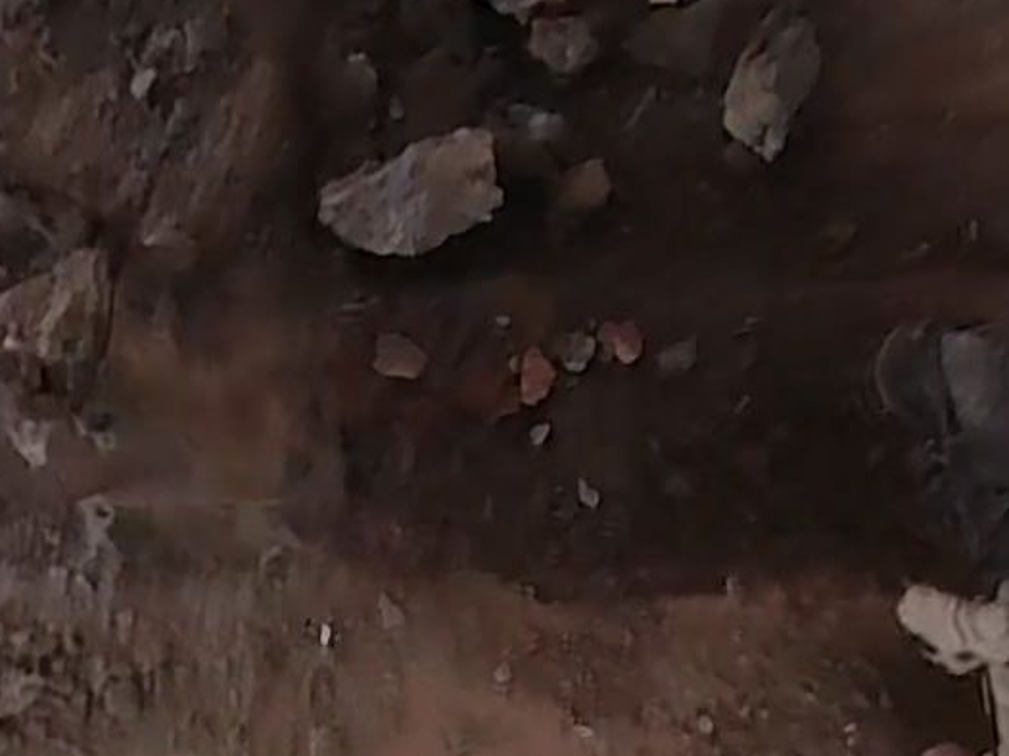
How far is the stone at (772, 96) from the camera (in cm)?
45.8
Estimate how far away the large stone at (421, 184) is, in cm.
46.6
